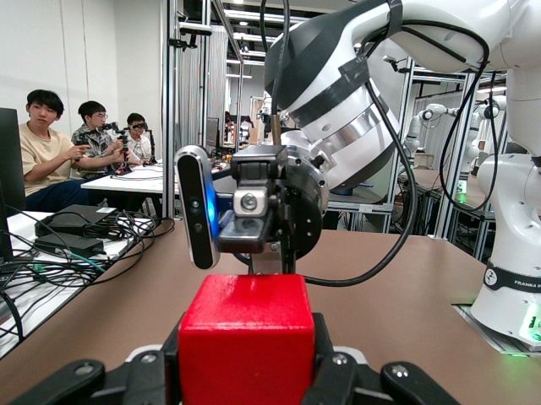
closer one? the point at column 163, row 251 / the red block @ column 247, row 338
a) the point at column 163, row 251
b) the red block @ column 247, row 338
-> b) the red block @ column 247, row 338
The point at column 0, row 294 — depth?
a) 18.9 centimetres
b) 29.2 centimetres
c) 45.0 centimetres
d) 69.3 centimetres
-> d) 69.3 centimetres
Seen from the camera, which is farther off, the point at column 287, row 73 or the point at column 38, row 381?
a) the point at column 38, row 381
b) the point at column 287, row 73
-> a) the point at column 38, row 381
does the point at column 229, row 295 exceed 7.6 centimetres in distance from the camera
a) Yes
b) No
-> a) Yes
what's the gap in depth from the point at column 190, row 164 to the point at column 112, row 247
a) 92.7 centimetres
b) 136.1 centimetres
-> a) 92.7 centimetres
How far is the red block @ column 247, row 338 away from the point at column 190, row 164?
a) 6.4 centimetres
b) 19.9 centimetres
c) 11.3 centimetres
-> c) 11.3 centimetres
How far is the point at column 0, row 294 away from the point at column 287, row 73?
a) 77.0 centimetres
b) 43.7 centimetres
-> a) 77.0 centimetres
